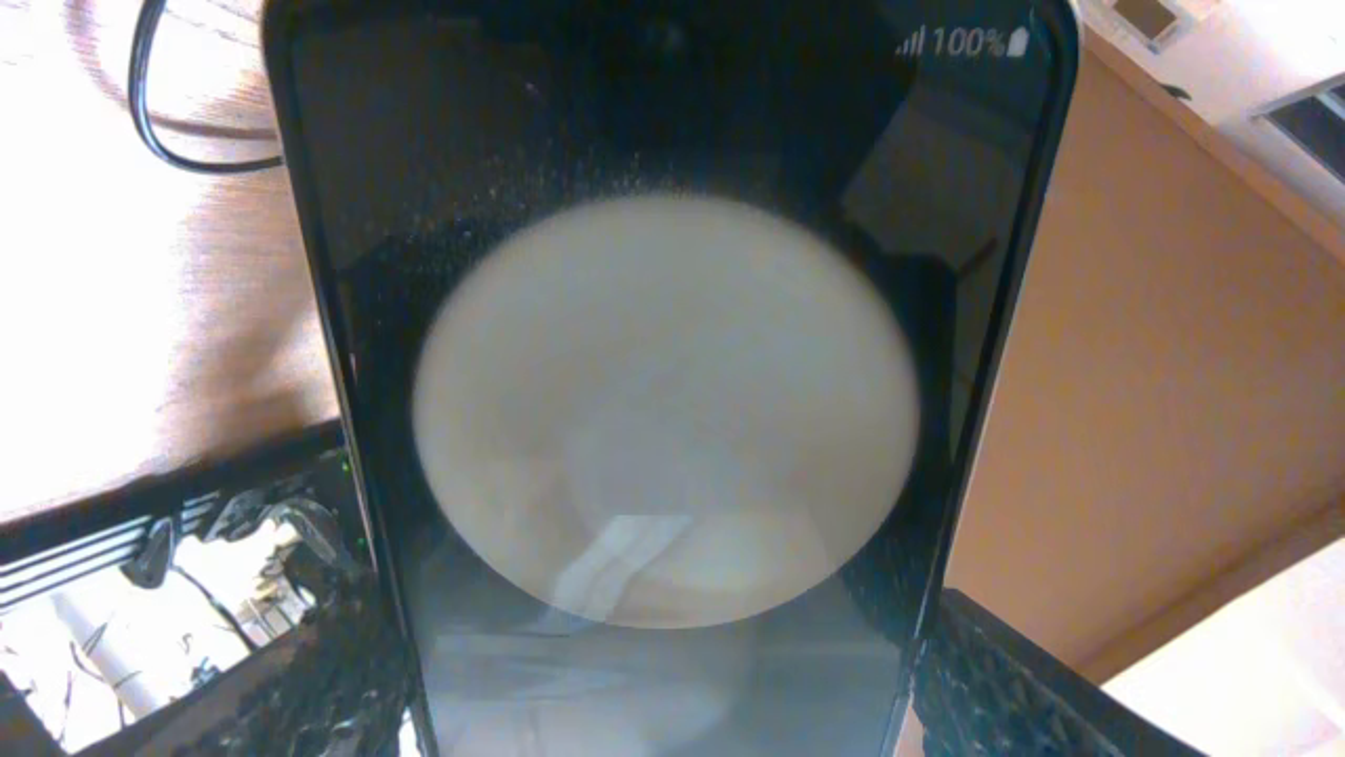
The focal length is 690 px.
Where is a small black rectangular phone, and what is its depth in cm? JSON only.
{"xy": [669, 209], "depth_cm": 6.9}
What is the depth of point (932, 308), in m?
0.073
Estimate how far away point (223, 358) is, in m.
0.403
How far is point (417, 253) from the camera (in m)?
0.071
